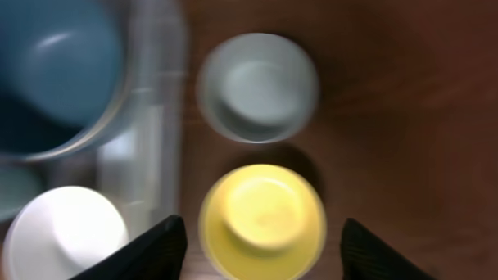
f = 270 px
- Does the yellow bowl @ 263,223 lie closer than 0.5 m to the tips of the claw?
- Yes
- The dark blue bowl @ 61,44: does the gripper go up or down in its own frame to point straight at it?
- Up
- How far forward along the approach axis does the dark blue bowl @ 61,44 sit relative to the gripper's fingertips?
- ~24.4 cm
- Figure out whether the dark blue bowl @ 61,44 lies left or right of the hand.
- Left
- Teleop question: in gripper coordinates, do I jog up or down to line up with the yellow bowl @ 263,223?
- Down
